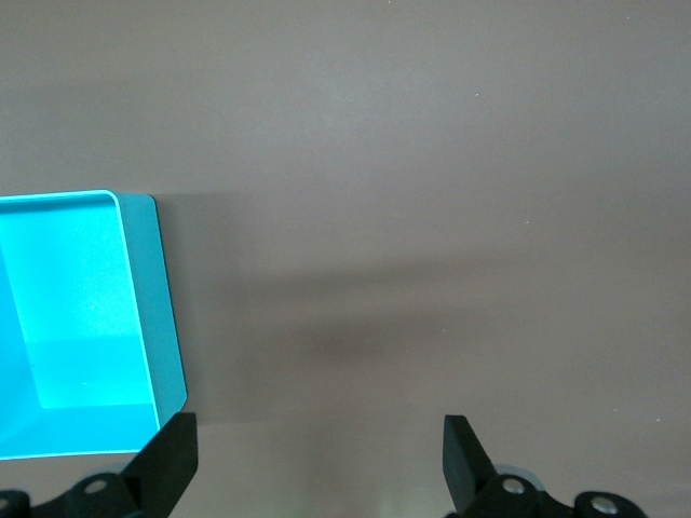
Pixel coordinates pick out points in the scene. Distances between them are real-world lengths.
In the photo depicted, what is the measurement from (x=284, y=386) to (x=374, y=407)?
0.440ft

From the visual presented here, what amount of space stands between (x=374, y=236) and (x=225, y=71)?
27.7 centimetres

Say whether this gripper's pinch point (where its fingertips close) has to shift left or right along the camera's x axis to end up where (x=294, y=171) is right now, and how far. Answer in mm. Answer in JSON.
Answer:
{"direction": "left", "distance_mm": 60}

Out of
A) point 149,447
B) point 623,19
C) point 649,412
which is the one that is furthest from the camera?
point 649,412

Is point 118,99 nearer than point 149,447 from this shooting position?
No

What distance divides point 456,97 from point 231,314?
411 millimetres

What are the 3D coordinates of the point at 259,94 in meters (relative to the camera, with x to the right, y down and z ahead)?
(-0.111, -0.210, 0.518)

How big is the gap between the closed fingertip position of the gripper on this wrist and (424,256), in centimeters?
41.6

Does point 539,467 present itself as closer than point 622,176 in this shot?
No

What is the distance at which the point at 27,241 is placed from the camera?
0.566 m

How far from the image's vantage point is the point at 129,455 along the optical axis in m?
0.640

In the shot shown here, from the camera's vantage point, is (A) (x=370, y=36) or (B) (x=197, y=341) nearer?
(A) (x=370, y=36)

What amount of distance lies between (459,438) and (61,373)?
2.209ft

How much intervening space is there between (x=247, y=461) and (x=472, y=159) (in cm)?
54.6

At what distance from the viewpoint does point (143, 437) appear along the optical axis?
550 millimetres

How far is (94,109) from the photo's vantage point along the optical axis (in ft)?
1.728

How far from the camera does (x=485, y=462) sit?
0.380ft

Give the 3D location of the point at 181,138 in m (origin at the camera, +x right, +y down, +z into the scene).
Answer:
(-0.213, -0.160, 0.532)

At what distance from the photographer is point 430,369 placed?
0.595 meters

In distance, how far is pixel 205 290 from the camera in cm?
57.7

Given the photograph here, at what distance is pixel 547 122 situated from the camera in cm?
51.7

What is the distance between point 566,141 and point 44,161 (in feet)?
2.204

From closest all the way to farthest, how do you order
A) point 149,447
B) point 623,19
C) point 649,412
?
point 149,447 < point 623,19 < point 649,412

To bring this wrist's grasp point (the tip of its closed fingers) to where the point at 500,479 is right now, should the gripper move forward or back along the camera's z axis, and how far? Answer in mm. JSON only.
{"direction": "back", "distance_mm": 57}

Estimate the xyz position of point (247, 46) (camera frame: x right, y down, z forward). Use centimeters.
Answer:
(-12.3, -26.4, 50.6)

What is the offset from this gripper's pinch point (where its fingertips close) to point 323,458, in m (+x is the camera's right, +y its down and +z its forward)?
(-0.028, 0.233, 0.468)

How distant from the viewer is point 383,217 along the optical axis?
1.800 feet
